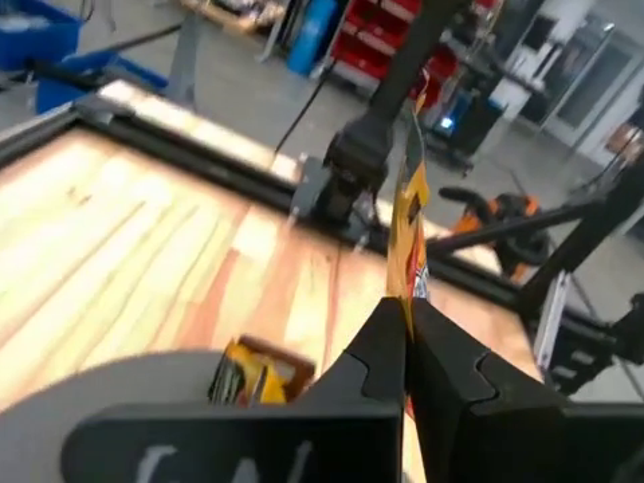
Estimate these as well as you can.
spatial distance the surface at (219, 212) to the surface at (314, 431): 22.8 in
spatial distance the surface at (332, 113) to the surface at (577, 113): 125.0 in
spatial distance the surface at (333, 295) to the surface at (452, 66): 148.2 in
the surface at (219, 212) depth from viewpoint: 23.4 in
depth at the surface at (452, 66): 147.7 in
